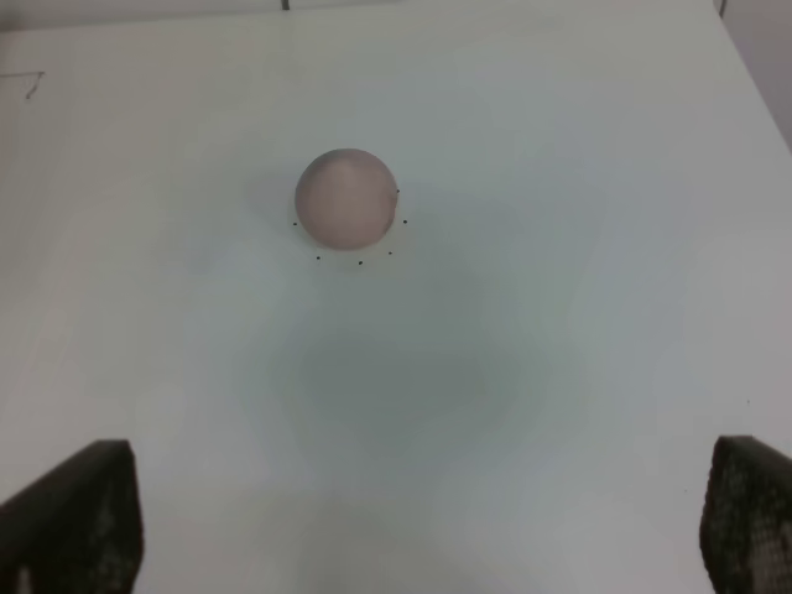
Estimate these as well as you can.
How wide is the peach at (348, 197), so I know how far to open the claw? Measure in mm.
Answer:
Approximately 68 millimeters.
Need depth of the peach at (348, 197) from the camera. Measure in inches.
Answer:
Approximately 18.7 inches.
